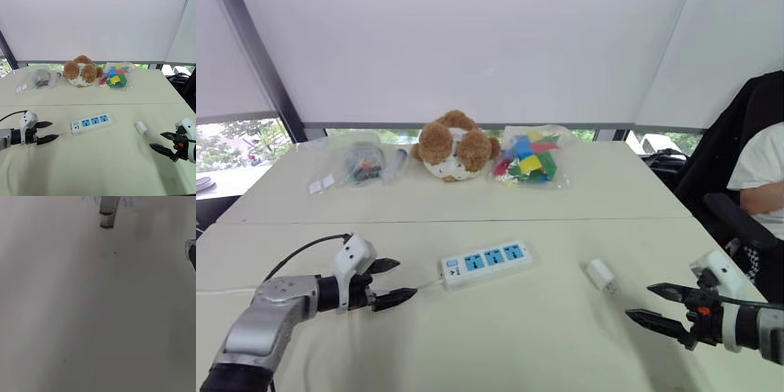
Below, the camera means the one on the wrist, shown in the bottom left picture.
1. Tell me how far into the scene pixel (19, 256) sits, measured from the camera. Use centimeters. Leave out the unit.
16.2
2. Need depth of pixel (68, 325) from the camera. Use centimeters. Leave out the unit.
15.2
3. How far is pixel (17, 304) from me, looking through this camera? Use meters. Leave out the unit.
0.157
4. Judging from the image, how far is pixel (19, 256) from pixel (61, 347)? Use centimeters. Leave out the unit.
4.4
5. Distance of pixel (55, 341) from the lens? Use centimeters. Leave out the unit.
15.1
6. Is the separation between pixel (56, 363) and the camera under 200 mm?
Yes
